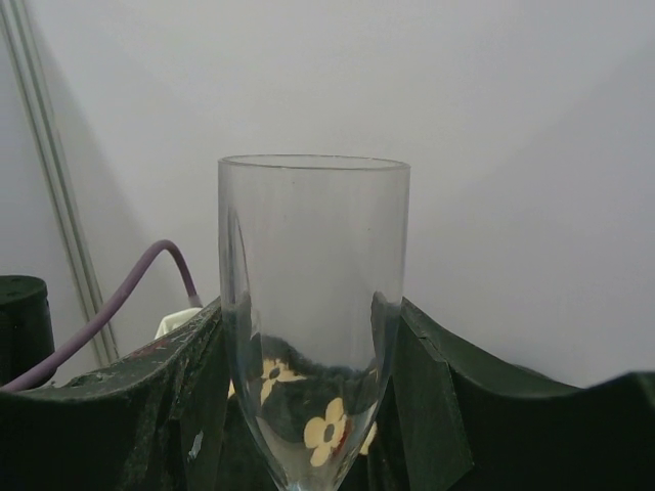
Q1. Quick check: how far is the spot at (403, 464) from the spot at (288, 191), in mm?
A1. My estimate is 455 millimeters.

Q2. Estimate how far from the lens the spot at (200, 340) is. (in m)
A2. About 0.101 meters.

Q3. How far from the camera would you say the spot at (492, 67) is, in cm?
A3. It's 46.7 centimeters away.

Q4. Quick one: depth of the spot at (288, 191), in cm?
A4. 8.9 centimeters or so.

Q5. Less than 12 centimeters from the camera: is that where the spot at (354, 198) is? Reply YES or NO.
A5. YES

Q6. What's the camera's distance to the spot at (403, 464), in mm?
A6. Estimated at 451 millimeters.

